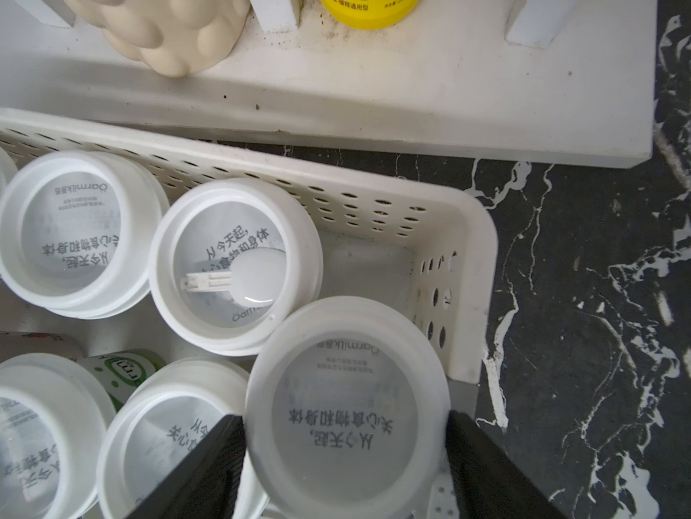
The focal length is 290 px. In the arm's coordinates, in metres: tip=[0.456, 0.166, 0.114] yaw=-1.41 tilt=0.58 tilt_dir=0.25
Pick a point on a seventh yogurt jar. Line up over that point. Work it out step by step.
Seventh yogurt jar: pixel (346, 414)
Spot straight below the gripper: (348, 429)
Offset right in the picture ≈ 0.001 m
Offset up in the picture ≈ 0.010 m
Picture right, in the arm's axes = (cos(yaw), sin(yaw)) = (cos(-1.41), sin(-1.41)) = (0.160, -0.987)
Picture up, in the arm's axes = (-sin(yaw), cos(yaw)) = (0.987, 0.160)
Move = offset right · picture right + offset up · picture up = 0.001 · (0.160, -0.987) + 0.010 · (0.987, 0.160) = (0.010, 0.001) m
Target = tip + move = (0.456, 0.166) + (0.010, 0.001) = (0.466, 0.167) m
Length of the move = √(0.010² + 0.001²) = 0.010 m
Already lined up (within 0.02 m)? 0.010 < 0.02, so yes
